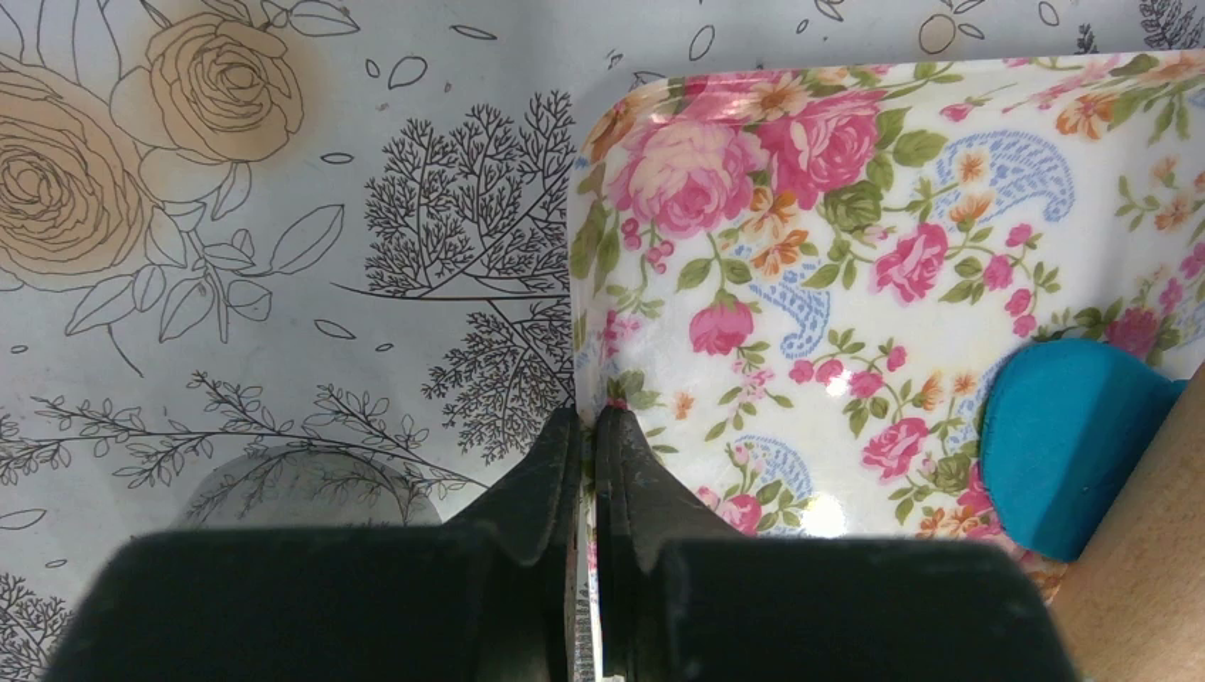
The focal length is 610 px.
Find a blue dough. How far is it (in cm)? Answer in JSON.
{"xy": [1082, 401], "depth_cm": 16.7}
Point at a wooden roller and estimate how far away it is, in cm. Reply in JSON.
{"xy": [1127, 607], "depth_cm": 16.5}
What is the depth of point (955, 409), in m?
0.169
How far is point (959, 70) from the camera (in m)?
0.130
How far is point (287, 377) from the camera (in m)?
0.139
